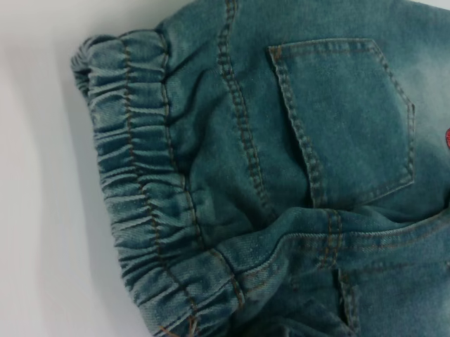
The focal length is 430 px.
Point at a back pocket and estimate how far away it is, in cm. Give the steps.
Location: (350, 111)
Endpoints: (330, 39), (375, 198)
Span in pixels = √((375 − 330)² + (198 − 39)²) = 165 px
Physical span ≈ 11.7 cm
Depth = focal length × physical span ÷ span in pixels = 430 × 11.7 ÷ 165 = 30.5 cm
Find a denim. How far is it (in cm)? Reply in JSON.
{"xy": [272, 147], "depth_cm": 25.9}
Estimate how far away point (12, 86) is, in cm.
19.9
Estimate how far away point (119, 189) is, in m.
0.20
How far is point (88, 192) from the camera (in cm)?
20.6
